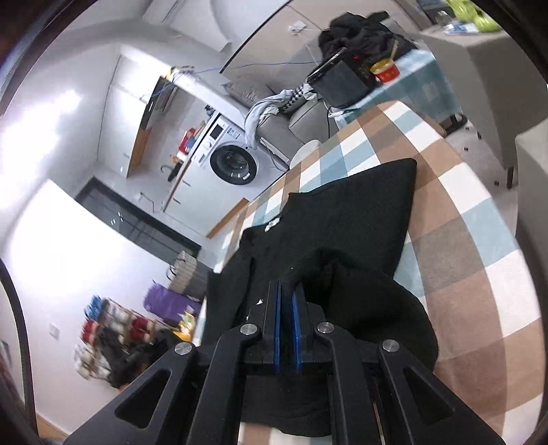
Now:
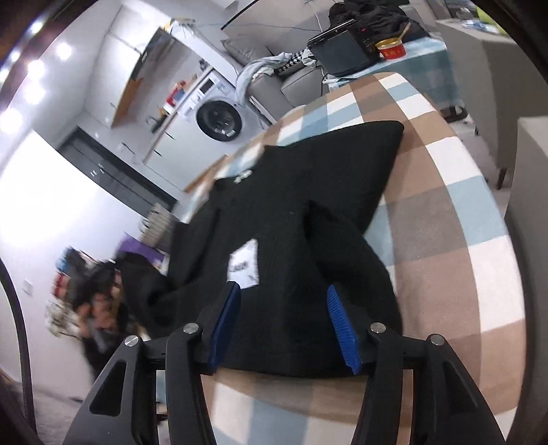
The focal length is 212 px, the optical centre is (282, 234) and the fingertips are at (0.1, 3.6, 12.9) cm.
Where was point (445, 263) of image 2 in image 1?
[467, 286]
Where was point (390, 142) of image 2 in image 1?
[407, 181]
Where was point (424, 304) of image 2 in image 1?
[454, 324]
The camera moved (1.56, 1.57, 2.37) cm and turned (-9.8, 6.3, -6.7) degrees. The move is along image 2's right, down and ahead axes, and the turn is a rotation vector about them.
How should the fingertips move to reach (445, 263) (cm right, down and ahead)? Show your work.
In image 1: (467, 286)
Lens distortion: too large to triangulate
Depth ≈ 11.6 cm
Right of the camera ≈ 11.5 cm
Down from the camera ≈ 2.0 cm
Offset = (right, down, depth) − fingertips = (11.5, 2.0, 11.6) − (0.1, 3.6, 12.9) = (11.4, -1.6, -1.3) cm
Would closing now pinch that exact spot? no
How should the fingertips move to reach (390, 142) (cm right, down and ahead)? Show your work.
In image 1: (407, 181)
Lens distortion: too large to triangulate
Depth ≈ 18.8 cm
Right of the camera ≈ 11.5 cm
Down from the camera ≈ -9.8 cm
Offset = (right, down, depth) − fingertips = (11.5, -9.8, 18.8) − (0.1, 3.6, 12.9) = (11.4, -13.4, 5.9) cm
Would closing now pinch that exact spot? no
